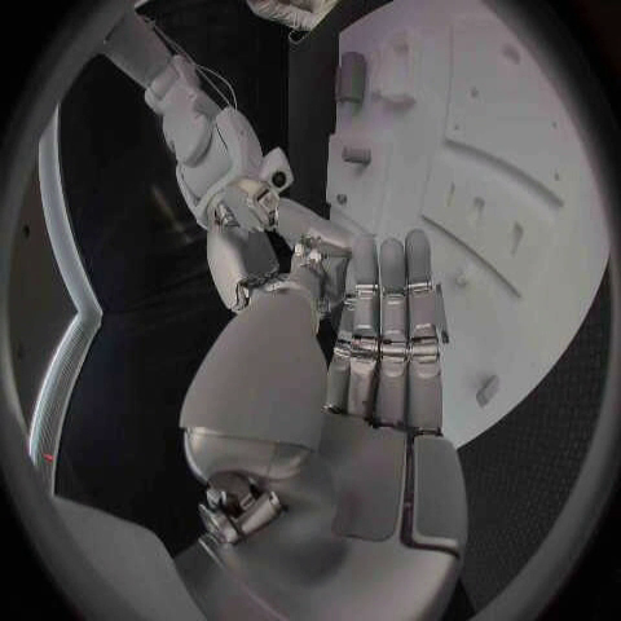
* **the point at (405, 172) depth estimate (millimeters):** 159
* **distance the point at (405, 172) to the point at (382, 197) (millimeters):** 43
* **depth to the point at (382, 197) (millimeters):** 199
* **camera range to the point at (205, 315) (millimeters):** 1085
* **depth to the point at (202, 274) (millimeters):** 1417
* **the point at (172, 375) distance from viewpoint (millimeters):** 772
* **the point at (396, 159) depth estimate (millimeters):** 164
